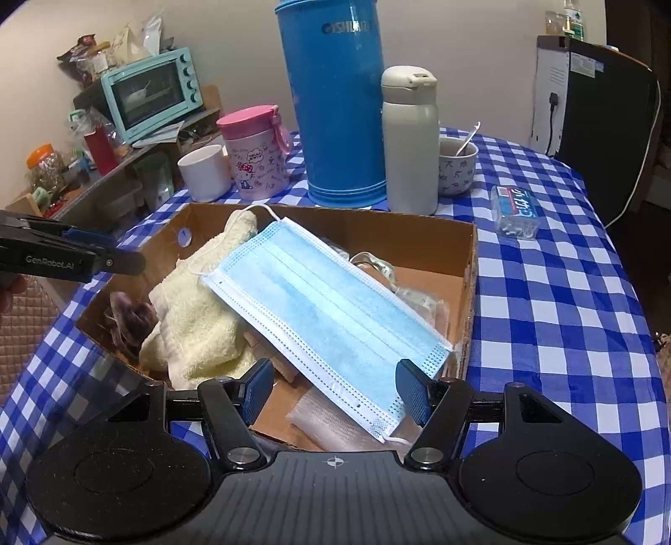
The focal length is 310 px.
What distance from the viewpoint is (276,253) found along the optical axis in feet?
0.791

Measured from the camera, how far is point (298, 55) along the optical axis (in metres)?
0.289

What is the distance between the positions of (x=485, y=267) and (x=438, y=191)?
0.149 metres

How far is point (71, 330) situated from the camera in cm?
32.1

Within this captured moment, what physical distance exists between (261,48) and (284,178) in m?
0.854

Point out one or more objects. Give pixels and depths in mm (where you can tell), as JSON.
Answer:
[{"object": "spoon", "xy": [467, 140], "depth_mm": 392}, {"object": "purple cloth", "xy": [130, 315], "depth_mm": 246}, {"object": "small clear pack", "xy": [516, 206]}]

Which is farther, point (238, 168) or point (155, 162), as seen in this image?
point (155, 162)

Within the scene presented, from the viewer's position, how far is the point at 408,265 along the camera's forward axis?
30.8 centimetres

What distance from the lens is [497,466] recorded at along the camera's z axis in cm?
4.9

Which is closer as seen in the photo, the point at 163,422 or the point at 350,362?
the point at 163,422

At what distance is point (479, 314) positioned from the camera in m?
0.265

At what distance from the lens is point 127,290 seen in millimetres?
293

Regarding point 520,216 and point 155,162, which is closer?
point 520,216

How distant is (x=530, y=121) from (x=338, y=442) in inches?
44.64

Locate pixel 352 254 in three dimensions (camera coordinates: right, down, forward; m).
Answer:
(0.019, -0.037, 0.324)

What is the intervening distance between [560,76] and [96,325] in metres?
1.021

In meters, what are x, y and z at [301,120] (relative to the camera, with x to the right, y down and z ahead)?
(-0.043, -0.222, 0.365)

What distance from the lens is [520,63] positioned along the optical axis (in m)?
0.669
